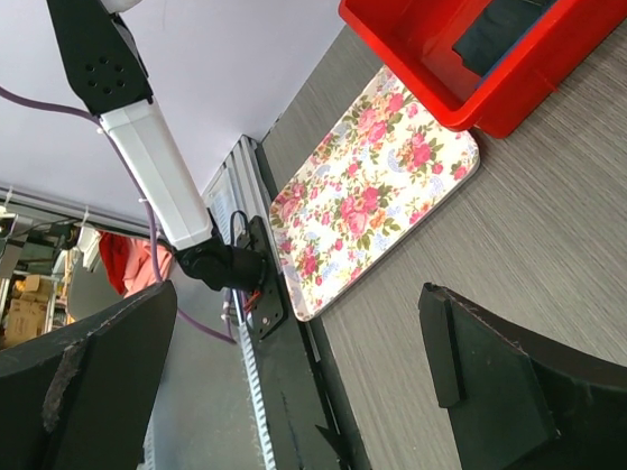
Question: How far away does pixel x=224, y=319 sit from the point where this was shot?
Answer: 27.9 inches

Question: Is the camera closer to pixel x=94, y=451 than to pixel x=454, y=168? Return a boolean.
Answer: true

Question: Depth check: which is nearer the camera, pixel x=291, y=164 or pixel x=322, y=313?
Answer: pixel x=322, y=313

